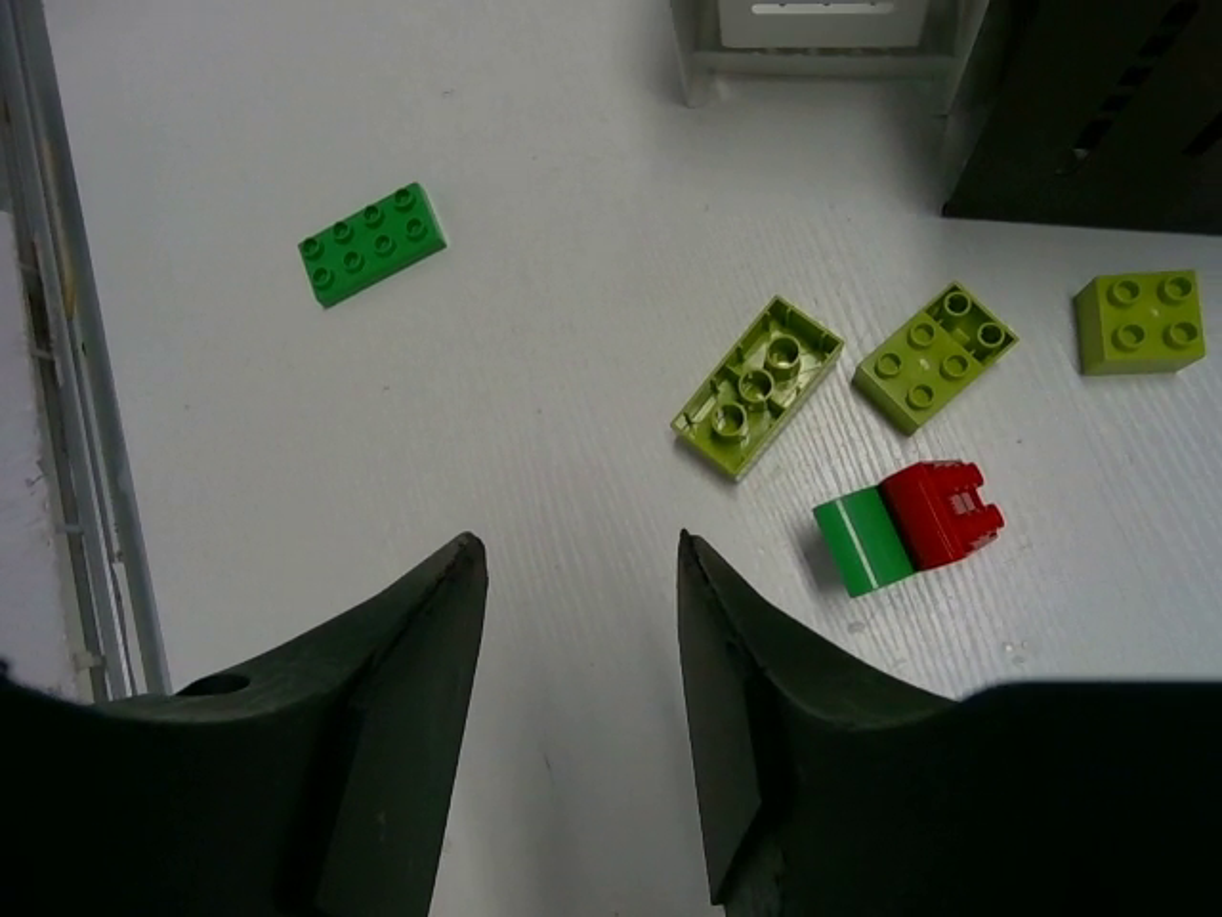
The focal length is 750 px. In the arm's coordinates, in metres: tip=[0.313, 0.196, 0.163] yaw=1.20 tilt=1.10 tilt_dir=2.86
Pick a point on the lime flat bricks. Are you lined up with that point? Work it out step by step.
Lime flat bricks: at (758, 383)
Spot straight below the gripper: (661, 589)
Gap right in the picture ≈ 0.040 m
Gap up in the picture ≈ 0.078 m
Picture right, in the arm's axes = (cos(yaw), sin(yaw)) = (cos(1.20), sin(1.20)) = (0.362, 0.932)
Picture up, in the arm's axes = (-sin(yaw), cos(yaw)) = (-0.932, 0.362)
Move = gap right · picture right + gap up · picture up = 0.040 · (0.362, 0.932) + 0.078 · (-0.932, 0.362) = (-0.058, 0.066) m
Target = tip + move = (0.313, 0.196) + (-0.058, 0.066) = (0.255, 0.262) m
Distance to move = √((-0.058)² + 0.066²) = 0.088 m
Lined up (within 0.02 m)? 0.088 ≥ 0.02, so no
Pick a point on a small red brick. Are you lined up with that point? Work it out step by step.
Small red brick: at (946, 512)
Spot straight below the gripper: (661, 589)
Gap right in the picture ≈ 0.093 m
Gap up in the picture ≈ 0.019 m
Picture right, in the arm's axes = (cos(yaw), sin(yaw)) = (cos(1.20), sin(1.20)) = (0.362, 0.932)
Picture up, in the arm's axes = (-sin(yaw), cos(yaw)) = (-0.932, 0.362)
Move = gap right · picture right + gap up · picture up = 0.093 · (0.362, 0.932) + 0.019 · (-0.932, 0.362) = (0.016, 0.094) m
Target = tip + move = (0.313, 0.196) + (0.016, 0.094) = (0.329, 0.290) m
Distance to move = √(0.016² + 0.094²) = 0.095 m
Lined up (within 0.02 m)? 0.095 ≥ 0.02, so no
